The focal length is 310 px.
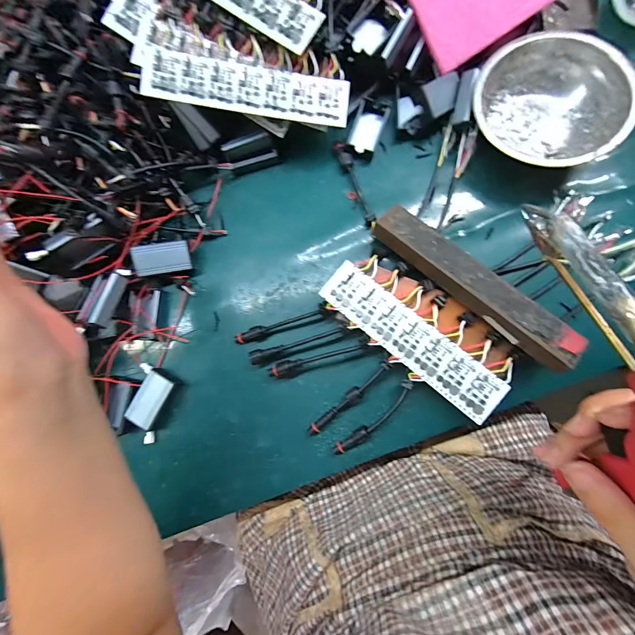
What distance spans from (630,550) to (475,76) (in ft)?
1.19

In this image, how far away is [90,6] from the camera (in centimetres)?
29.9

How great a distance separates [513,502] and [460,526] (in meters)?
0.05

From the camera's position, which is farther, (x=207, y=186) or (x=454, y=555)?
(x=207, y=186)

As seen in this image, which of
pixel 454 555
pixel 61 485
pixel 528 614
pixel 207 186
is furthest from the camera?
pixel 207 186

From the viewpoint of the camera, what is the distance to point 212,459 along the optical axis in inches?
11.83

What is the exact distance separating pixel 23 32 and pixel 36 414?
0.34 meters

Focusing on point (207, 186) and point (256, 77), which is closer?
point (256, 77)

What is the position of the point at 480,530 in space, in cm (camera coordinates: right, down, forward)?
(13.9, 18.2, 26.9)

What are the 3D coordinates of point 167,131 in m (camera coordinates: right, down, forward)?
(-0.151, -0.187, 0.316)

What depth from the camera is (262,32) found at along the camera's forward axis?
26.3cm

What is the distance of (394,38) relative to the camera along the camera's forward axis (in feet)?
0.93

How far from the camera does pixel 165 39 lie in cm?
27.1

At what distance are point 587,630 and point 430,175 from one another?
344 millimetres

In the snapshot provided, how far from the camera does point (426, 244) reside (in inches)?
10.73

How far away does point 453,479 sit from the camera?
303mm

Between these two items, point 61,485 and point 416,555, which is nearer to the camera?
point 61,485

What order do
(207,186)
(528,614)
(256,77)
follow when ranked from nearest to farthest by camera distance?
(528,614) < (256,77) < (207,186)

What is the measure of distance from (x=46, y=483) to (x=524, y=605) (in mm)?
289

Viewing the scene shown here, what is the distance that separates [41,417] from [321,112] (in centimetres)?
30.2

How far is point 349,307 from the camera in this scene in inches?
11.21

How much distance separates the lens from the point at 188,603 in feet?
1.73

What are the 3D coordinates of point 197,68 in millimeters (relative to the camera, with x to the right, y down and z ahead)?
(-104, -215, 272)
